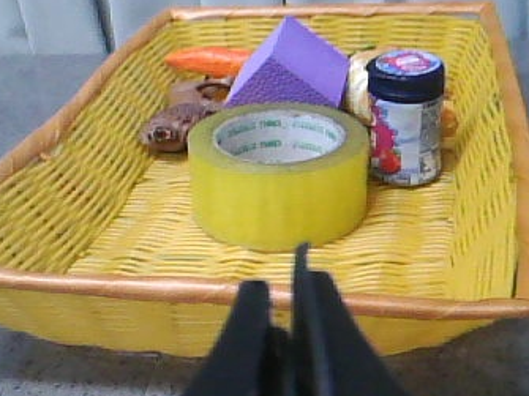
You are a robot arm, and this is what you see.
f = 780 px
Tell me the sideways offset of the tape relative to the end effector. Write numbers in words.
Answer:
left: two millimetres
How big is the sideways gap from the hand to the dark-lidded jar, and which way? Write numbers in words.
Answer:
right: seventy-eight millimetres
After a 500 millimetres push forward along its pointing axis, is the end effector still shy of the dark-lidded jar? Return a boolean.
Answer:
false
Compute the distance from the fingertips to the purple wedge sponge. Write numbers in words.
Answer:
four hundred fifteen millimetres
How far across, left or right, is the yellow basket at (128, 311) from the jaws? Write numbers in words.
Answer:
left: sixty-eight millimetres
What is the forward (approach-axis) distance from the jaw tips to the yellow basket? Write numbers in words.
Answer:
one hundred ninety-four millimetres
